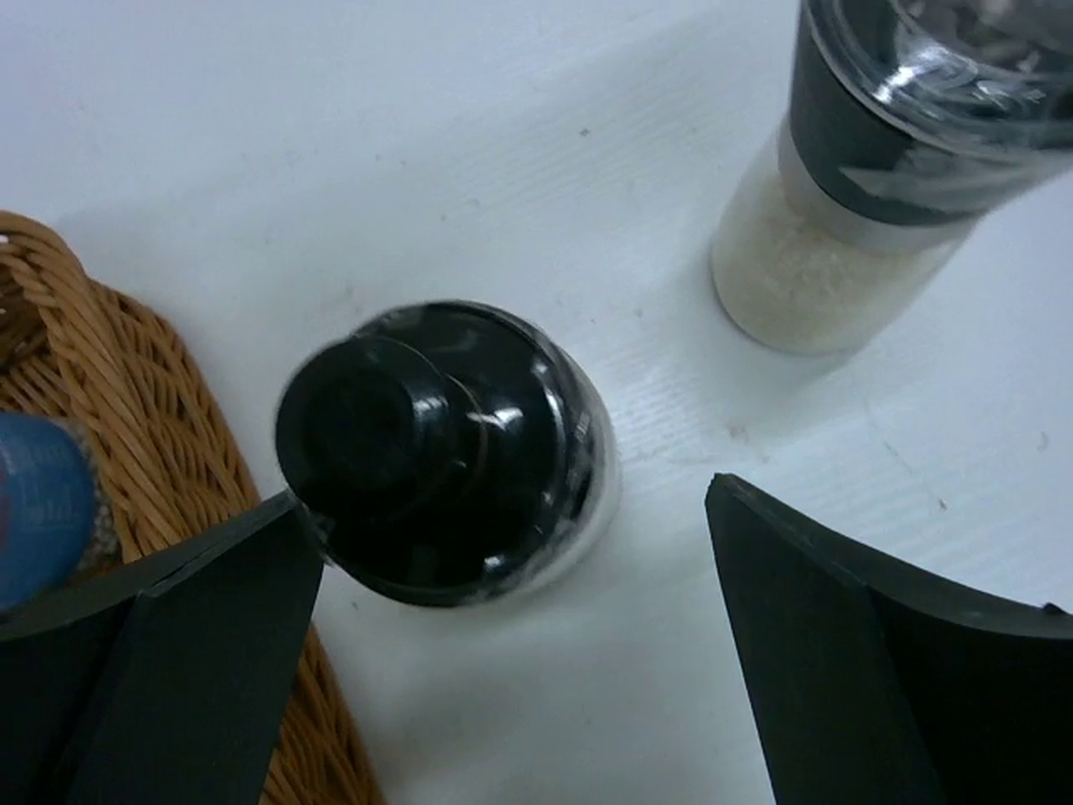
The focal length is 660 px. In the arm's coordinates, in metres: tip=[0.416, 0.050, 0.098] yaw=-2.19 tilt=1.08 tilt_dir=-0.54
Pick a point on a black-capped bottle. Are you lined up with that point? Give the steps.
Black-capped bottle: at (440, 445)
Where the gripper would land if lowered straight down: (517, 493)
Error right in the picture ~ 0.002 m
Error up in the picture ~ 0.002 m
Picture right, in the arm's axes = (cos(yaw), sin(yaw)) = (cos(-2.19), sin(-2.19)) = (-0.580, -0.814)
Picture up, in the arm's axes = (-sin(yaw), cos(yaw)) = (0.814, -0.580)
Move = error right * picture right + error up * picture up = 0.002 * (-0.580, -0.814) + 0.002 * (0.814, -0.580) = (0.000, -0.003) m
Target = tip + move = (0.416, 0.050) + (0.000, -0.003) = (0.416, 0.047) m
Distance to move = sqrt(0.000**2 + (-0.003)**2) = 0.003 m
Lined up (within 0.02 m)? 0.003 < 0.02, so yes
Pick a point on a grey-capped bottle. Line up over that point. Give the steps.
Grey-capped bottle: at (889, 151)
Where the gripper would land if lowered straight down: (517, 493)
Error right in the picture ~ 0.070 m
Error up in the picture ~ 0.050 m
Picture right, in the arm's axes = (cos(yaw), sin(yaw)) = (cos(-2.19), sin(-2.19)) = (-0.580, -0.814)
Picture up, in the arm's axes = (-sin(yaw), cos(yaw)) = (0.814, -0.580)
Move = error right * picture right + error up * picture up = 0.070 * (-0.580, -0.814) + 0.050 * (0.814, -0.580) = (0.000, -0.086) m
Target = tip + move = (0.416, 0.050) + (0.000, -0.086) = (0.416, -0.036) m
Distance to move = sqrt(0.000**2 + (-0.086)**2) = 0.086 m
Lined up already (within 0.02 m)? 0.086 >= 0.02, so no
